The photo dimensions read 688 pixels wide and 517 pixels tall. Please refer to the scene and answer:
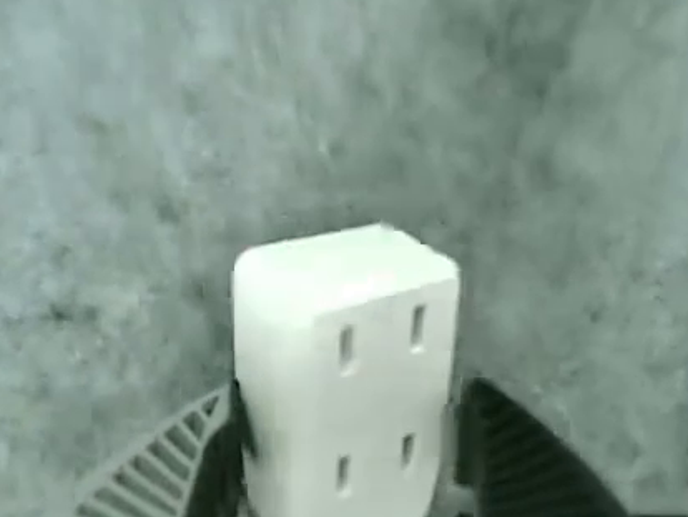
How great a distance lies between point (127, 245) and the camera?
12.2 cm

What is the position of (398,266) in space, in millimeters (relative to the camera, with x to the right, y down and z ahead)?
(8, 1, 111)

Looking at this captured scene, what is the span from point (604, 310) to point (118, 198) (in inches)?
3.78

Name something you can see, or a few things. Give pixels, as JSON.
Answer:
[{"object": "white outlet block", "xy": [339, 315]}]

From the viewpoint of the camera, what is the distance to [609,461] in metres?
0.159

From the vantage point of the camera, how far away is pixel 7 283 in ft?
0.384

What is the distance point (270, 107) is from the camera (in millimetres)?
125

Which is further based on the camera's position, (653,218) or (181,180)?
(653,218)

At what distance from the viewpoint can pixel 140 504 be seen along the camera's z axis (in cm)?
9.2

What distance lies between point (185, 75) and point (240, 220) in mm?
25

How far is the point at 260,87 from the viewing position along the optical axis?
124mm

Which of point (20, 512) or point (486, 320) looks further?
point (486, 320)

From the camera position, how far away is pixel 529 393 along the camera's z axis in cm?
15.0

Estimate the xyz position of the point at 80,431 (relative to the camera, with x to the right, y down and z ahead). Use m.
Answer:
(-0.044, 0.029, 0.124)

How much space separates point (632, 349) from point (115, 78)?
113 millimetres

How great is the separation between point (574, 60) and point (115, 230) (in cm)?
8.8

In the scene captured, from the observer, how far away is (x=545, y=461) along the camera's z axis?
3.99 inches
